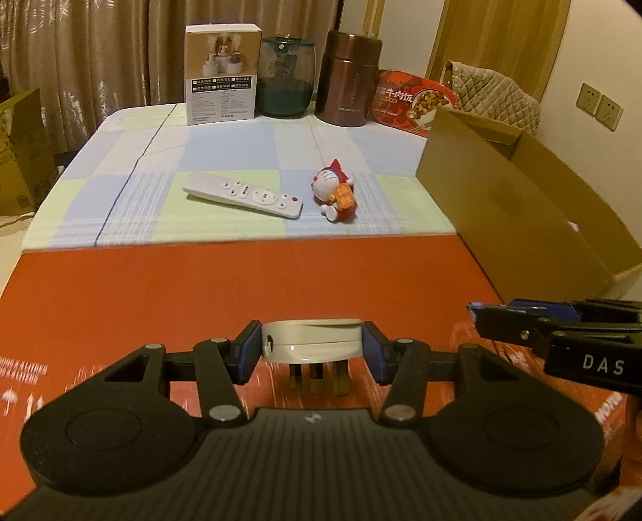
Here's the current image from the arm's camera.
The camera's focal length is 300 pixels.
For the point at (184,144) versus the point at (140,77), the deeper object is the point at (140,77).
Weighing the point at (208,391) against the point at (236,132) for camera distance, the nearer is the point at (208,391).
Of the point at (373,286) and the point at (401,137), the one with the larger depth is the point at (401,137).
The image puts the point at (392,298) at a depth of 29 centimetres.
